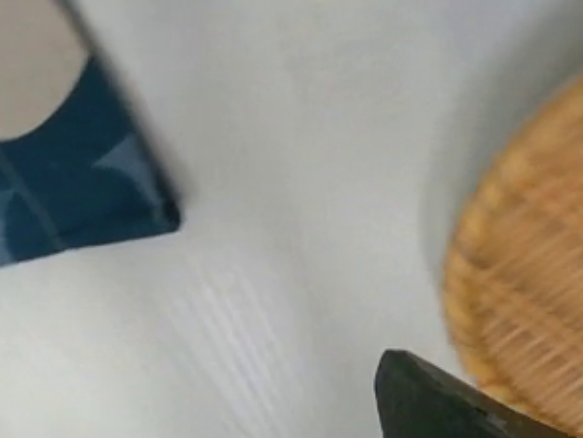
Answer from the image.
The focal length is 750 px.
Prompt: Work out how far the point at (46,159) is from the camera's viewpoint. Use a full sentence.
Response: The depth of the point at (46,159) is 22.1 centimetres.

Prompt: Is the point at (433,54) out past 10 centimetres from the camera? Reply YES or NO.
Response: YES

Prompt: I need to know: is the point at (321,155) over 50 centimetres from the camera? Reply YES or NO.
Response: NO

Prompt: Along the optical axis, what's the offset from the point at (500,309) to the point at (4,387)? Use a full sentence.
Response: Measured from the camera, the point at (4,387) sits behind the point at (500,309) by 10.1 centimetres.

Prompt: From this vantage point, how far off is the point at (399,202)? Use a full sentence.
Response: Measured from the camera, the point at (399,202) is 21.8 centimetres away.

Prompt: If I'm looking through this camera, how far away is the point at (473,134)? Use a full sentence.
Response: The point at (473,134) lies at roughly 20.1 centimetres from the camera.

